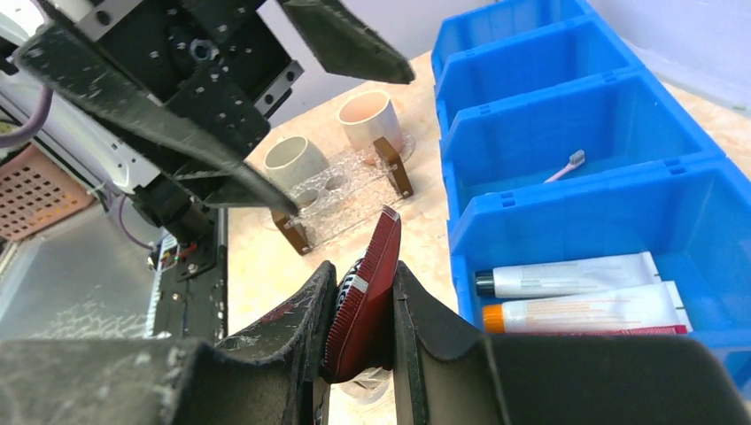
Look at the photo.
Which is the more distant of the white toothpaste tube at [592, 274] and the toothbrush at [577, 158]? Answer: toothbrush
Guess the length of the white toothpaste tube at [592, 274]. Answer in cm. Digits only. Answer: 17.0
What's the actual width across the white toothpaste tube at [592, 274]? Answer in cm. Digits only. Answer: 3.2
